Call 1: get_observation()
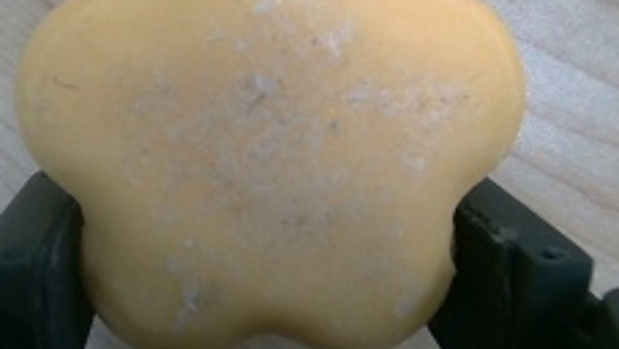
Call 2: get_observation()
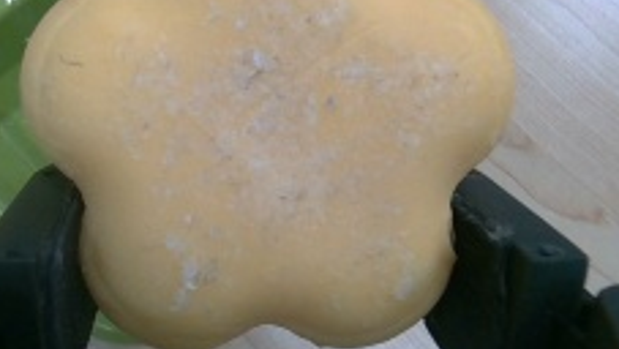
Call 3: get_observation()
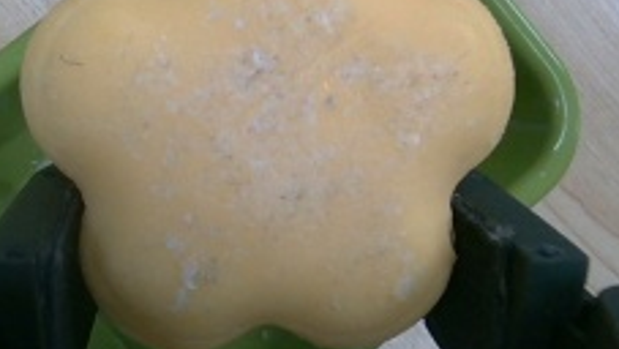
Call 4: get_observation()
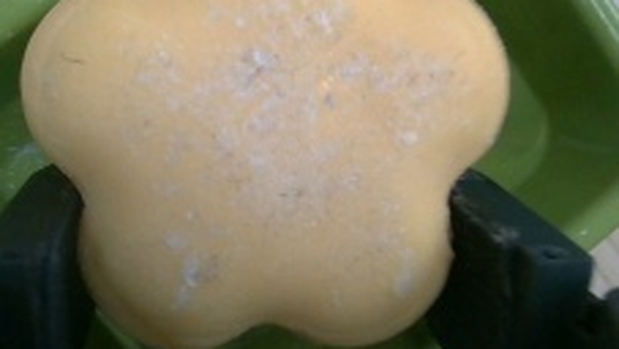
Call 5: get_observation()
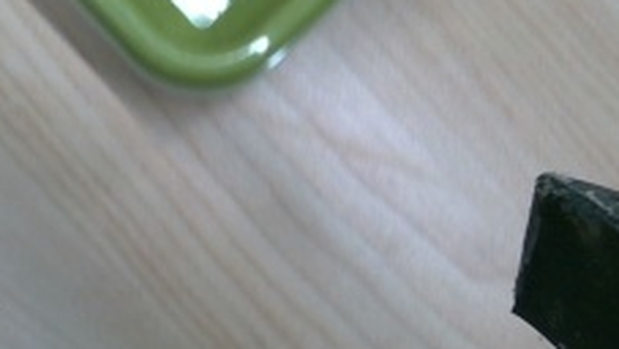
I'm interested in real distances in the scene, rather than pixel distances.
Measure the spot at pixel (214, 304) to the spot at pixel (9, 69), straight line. 3.3 inches
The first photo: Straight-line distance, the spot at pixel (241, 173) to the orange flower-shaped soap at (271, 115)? 0.3 inches
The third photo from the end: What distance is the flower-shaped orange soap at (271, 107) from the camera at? 2.7 inches
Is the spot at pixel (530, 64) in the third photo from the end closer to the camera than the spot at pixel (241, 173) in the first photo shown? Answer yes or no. no
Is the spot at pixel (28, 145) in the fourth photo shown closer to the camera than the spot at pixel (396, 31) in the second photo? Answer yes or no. no
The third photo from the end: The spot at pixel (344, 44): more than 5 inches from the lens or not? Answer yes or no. no
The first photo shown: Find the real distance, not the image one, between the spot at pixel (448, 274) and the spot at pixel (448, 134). 0.7 inches
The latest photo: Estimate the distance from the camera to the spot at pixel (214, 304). 6.4 inches
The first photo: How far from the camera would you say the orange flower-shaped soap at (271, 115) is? 2.7 inches
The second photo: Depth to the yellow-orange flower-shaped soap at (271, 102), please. 2.8 inches
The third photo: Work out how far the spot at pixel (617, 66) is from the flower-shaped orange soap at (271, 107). 5.7 inches
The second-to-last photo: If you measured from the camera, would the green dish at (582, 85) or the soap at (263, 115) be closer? the soap
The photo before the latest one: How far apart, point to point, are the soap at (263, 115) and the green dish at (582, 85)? 3.1 inches
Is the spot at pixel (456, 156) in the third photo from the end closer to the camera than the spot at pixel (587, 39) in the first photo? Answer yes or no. yes
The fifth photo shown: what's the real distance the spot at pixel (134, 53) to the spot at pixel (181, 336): 3.3 inches
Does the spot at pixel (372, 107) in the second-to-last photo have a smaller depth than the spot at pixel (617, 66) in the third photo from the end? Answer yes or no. yes
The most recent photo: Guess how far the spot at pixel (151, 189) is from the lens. 6.2 inches
